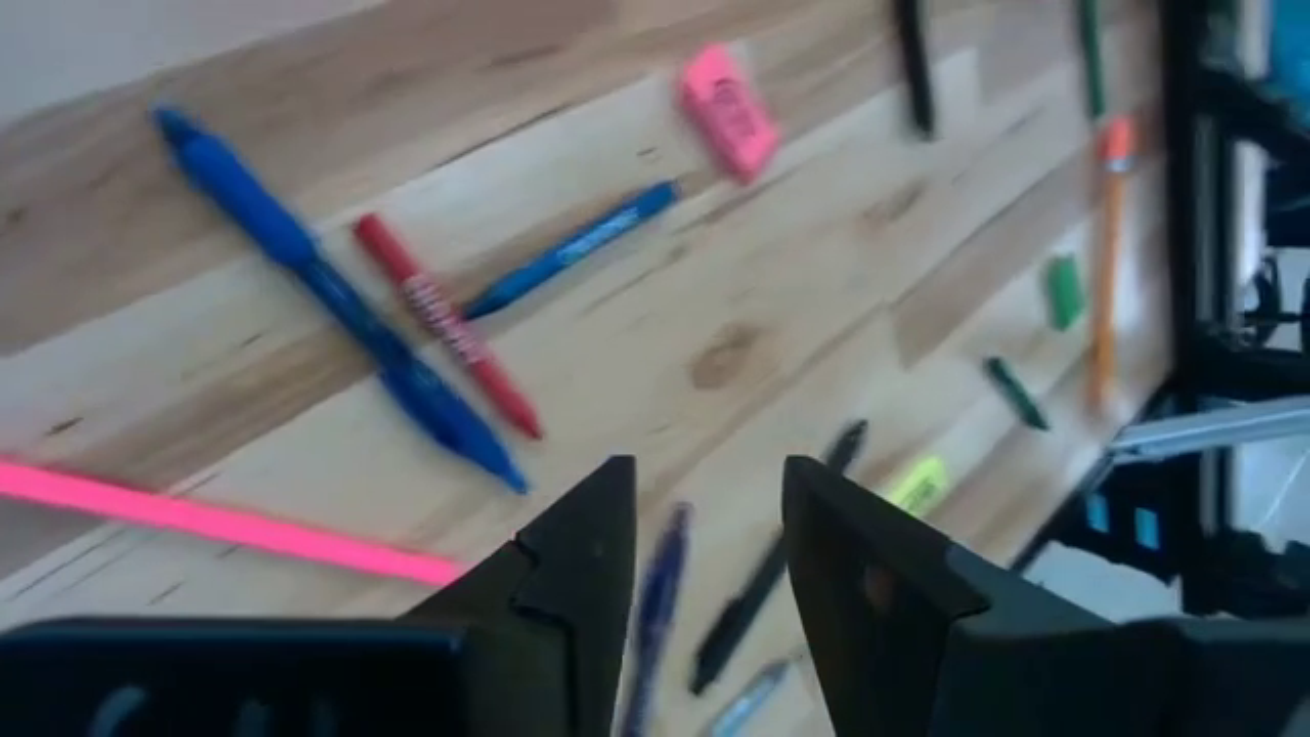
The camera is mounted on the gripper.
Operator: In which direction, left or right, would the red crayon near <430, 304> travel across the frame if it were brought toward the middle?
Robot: Right.
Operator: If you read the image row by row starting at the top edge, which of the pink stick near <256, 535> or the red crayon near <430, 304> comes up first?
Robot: The red crayon.
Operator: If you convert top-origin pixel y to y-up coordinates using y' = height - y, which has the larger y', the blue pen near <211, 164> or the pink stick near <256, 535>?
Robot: The blue pen.
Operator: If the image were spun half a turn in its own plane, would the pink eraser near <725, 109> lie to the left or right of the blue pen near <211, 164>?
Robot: Left.
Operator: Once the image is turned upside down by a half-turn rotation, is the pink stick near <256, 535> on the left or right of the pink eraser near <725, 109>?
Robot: Right.
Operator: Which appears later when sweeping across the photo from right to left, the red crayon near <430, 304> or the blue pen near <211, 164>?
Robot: The blue pen.
